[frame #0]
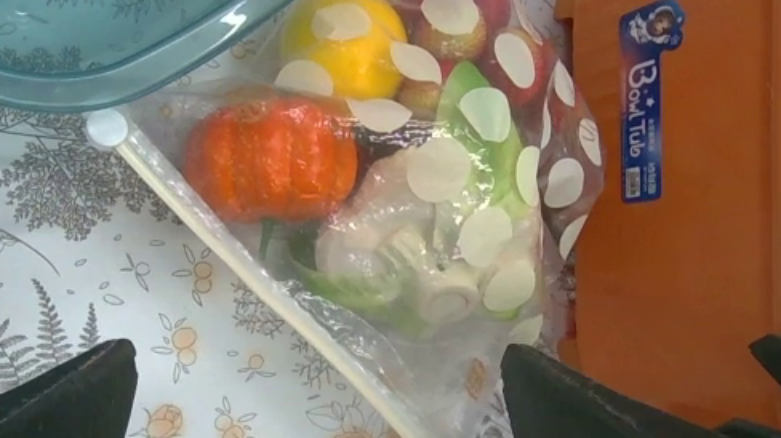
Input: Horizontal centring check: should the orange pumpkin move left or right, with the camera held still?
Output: right
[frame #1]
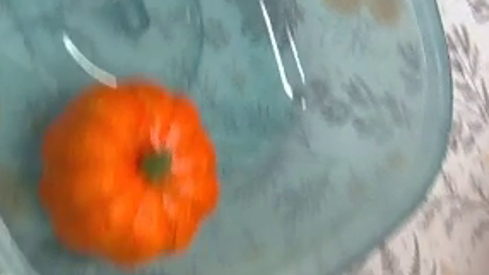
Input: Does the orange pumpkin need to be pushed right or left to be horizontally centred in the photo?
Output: right
